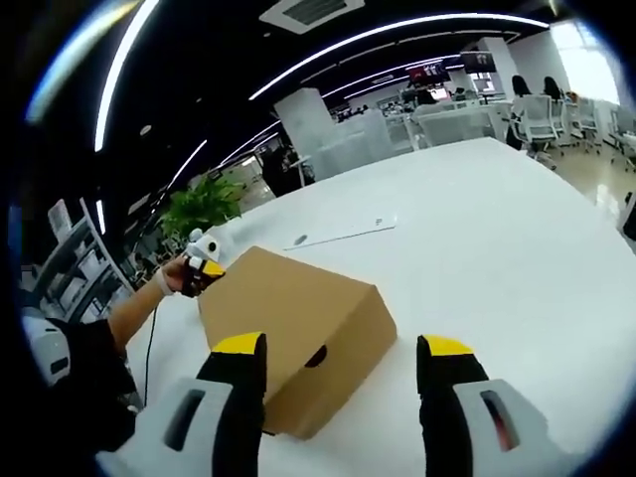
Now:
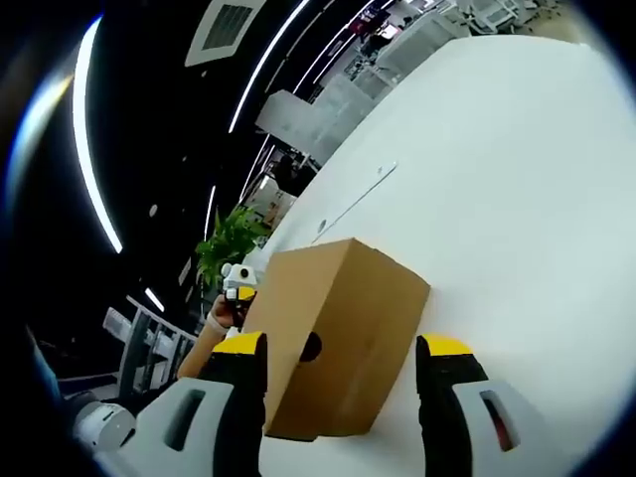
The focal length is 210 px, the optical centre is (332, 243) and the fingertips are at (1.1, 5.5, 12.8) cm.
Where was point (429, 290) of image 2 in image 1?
[397, 336]
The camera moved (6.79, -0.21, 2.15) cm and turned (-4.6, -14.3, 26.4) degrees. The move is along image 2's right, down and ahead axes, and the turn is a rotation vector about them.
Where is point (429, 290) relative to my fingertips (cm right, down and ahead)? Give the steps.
In image 1: (397, 336)
Lens distortion: too large to triangulate
Depth by eye ≈ 15.2 cm
Right of the camera ≈ 7.7 cm
Down from the camera ≈ 3.7 cm
From the fingertips = (right, down, depth) − fingertips = (7.7, 3.7, 15.2) − (1.1, 5.5, 12.8) = (6.6, -1.8, 2.4) cm
Between the fingers? no
